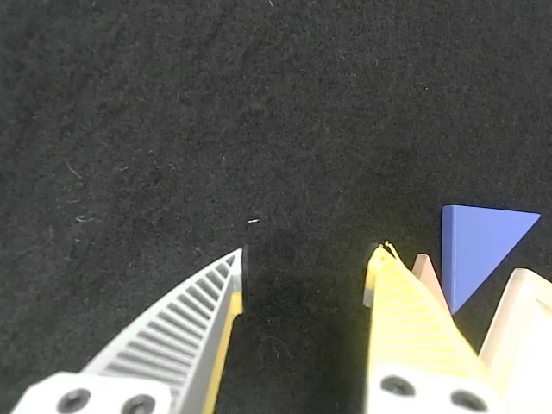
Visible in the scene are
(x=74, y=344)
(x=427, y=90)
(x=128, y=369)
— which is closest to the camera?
(x=128, y=369)

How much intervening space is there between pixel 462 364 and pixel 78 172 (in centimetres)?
13.4

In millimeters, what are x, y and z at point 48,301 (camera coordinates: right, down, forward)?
(-77, 35, 139)

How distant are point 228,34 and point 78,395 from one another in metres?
0.140

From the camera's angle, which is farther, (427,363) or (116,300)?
(116,300)

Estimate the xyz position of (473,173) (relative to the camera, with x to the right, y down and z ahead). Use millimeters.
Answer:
(95, -13, 182)

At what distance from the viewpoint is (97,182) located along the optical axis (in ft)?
0.479

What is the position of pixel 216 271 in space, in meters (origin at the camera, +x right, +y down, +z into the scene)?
(-0.015, 0.020, 0.115)

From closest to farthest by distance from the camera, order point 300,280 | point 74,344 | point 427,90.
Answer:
point 74,344 → point 300,280 → point 427,90

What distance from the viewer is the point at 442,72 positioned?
18.3cm

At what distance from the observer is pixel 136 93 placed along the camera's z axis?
15.2cm

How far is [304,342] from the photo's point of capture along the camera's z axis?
15.8 cm

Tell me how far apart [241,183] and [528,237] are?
0.456 feet

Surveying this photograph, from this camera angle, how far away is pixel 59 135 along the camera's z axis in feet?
0.475

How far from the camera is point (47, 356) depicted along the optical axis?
137 mm

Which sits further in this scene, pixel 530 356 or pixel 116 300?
pixel 530 356

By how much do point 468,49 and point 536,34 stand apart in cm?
4.3

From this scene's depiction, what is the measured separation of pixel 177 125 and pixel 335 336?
107 millimetres

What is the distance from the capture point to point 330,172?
167mm

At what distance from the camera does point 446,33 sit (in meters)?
0.186

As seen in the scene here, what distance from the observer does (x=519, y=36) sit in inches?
7.68

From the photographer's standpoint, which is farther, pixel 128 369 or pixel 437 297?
pixel 437 297

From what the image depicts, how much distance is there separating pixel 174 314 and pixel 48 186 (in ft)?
0.263
